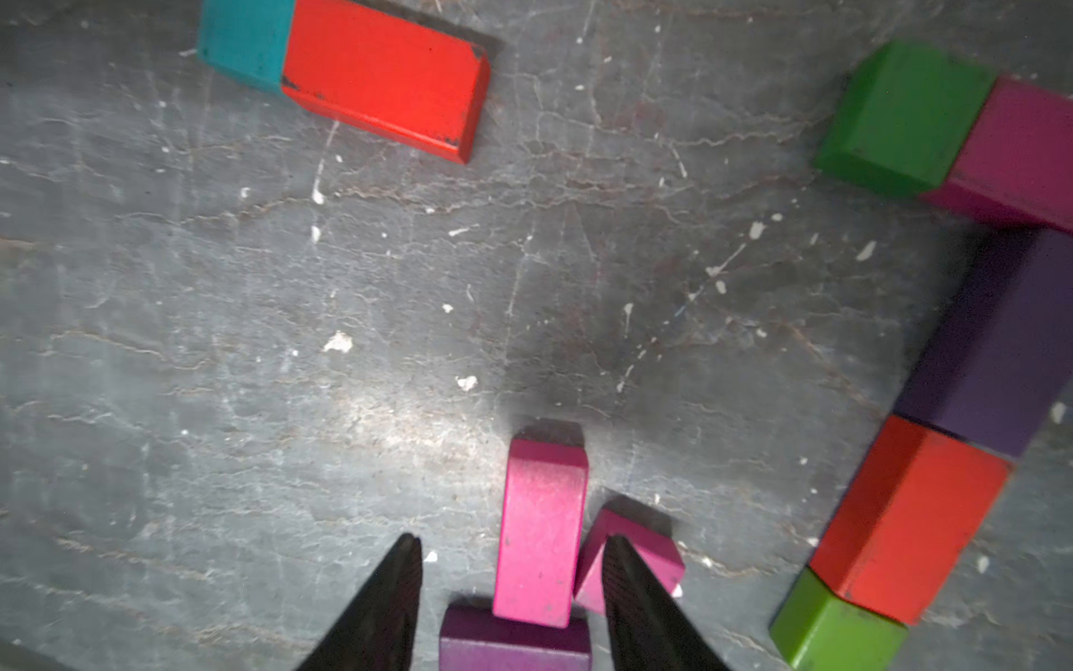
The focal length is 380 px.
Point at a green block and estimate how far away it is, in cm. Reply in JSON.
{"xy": [914, 96], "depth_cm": 10.5}
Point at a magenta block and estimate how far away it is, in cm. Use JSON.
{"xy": [545, 469], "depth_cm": 13.2}
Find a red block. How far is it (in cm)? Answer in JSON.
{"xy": [925, 487], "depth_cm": 12.1}
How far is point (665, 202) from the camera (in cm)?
12.8
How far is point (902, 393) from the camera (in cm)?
13.2
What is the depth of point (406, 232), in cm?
13.6
